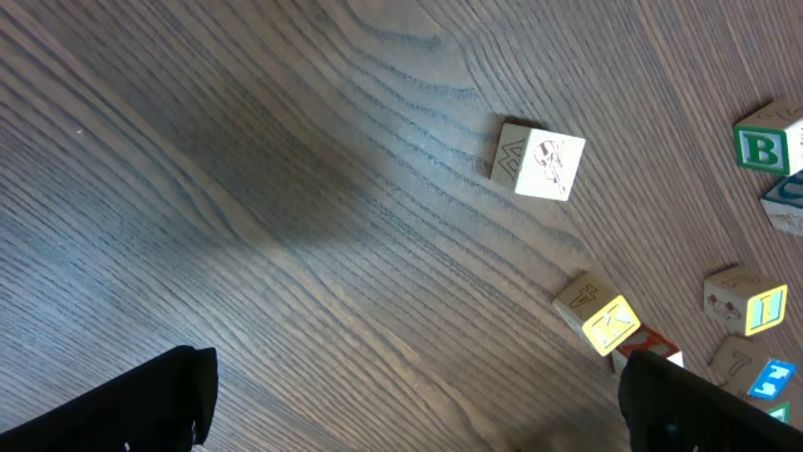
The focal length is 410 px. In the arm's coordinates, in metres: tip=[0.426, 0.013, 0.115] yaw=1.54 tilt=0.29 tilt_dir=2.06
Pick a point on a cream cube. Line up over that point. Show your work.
Cream cube: at (536, 162)
Spot straight below the gripper: (341, 220)
Offset right in the picture ~ 0.088 m
Offset up in the picture ~ 0.032 m
Picture right, in the arm's axes = (cos(yaw), sin(yaw)) = (cos(1.54), sin(1.54)) = (0.031, 1.000)
Picture up, in the arm's axes = (-sin(yaw), cos(yaw)) = (-1.000, 0.031)
Move = offset right * picture right + offset up * picture up = 0.088 * (0.031, 1.000) + 0.032 * (-1.000, 0.031) = (-0.029, 0.089) m
Goal = tip + move = (0.426, 0.013) + (-0.029, 0.089) = (0.397, 0.102) m
Length of the move = sqrt((-0.029)**2 + 0.089**2) = 0.094 m
Lined up before the move (within 0.02 m)? 0.094 >= 0.02, so no
